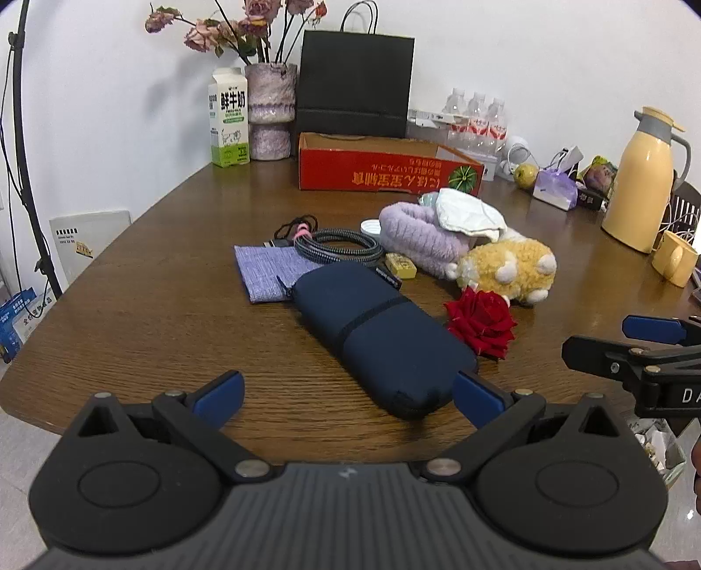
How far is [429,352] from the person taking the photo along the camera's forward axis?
0.198 m

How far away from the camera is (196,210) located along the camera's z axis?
444 millimetres

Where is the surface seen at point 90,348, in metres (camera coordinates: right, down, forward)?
(-0.210, 0.046, 0.201)

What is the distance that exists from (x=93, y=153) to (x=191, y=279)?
923mm

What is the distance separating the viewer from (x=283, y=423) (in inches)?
6.98

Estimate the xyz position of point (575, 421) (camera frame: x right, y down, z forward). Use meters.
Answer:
(0.062, 0.035, 0.069)

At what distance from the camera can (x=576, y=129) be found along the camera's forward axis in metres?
0.781

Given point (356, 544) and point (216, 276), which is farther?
point (216, 276)

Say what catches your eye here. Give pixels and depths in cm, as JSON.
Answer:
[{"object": "dark blue pouch", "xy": [372, 333], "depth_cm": 20.4}]

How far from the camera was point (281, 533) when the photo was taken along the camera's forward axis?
1.62 inches

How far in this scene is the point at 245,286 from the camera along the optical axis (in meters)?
0.268

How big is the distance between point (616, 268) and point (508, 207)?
249 mm

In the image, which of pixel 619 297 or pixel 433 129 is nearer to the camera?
pixel 619 297

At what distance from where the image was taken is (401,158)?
20.15 inches

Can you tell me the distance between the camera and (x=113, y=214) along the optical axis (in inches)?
33.97

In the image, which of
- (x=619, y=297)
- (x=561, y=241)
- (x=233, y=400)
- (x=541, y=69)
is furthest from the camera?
(x=541, y=69)

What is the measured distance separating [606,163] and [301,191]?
3.060 feet

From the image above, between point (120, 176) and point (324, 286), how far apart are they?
0.978 metres
